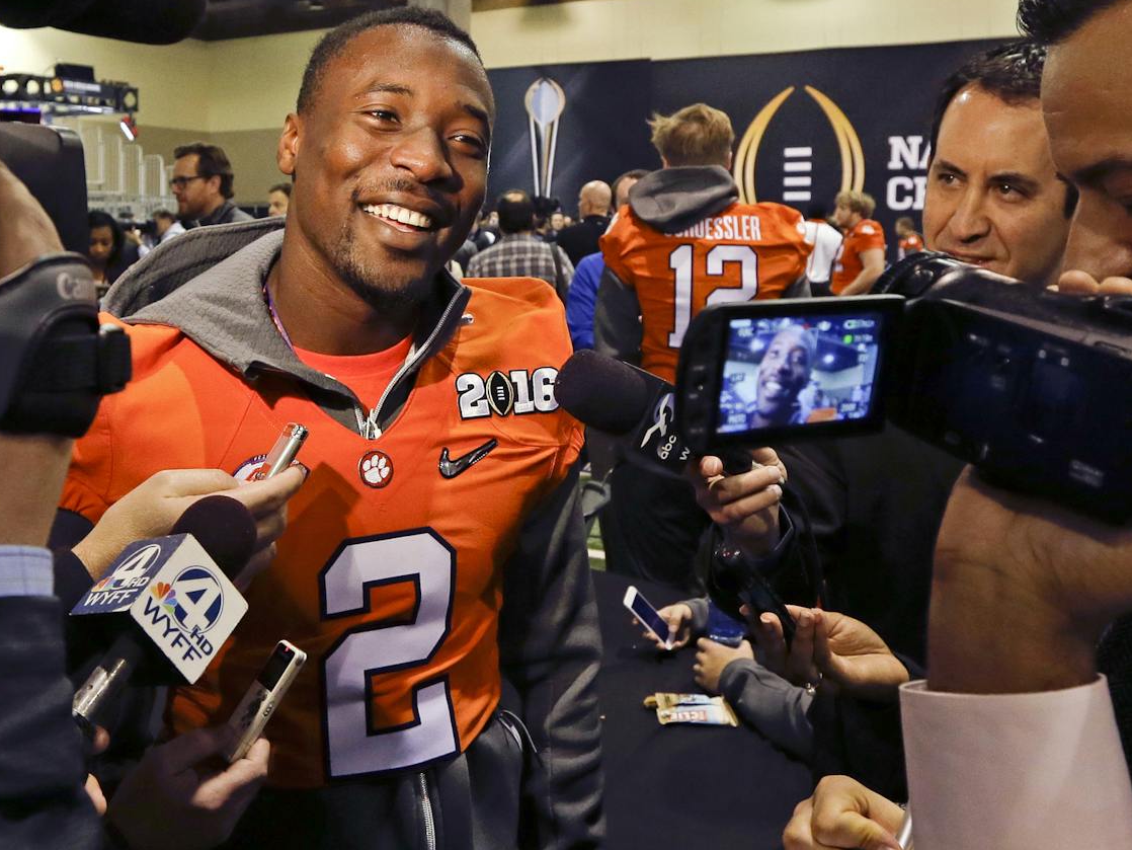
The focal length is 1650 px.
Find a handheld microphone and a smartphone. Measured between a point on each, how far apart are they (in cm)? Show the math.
Handheld microphone: at (167, 604), depth: about 101.0 cm
Smartphone: at (264, 696), depth: about 114.5 cm
Gap across the image: about 8.8 cm
Depth gap = 114.5 - 101.0 = 13.5 cm
Total distance = sqrt(gap across the image^2 + depth gap^2) = sqrt(8.8^2 + 13.5^2) = 16.1 cm
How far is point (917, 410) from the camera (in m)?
0.949
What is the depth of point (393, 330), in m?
1.481
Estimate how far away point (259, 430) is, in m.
1.338
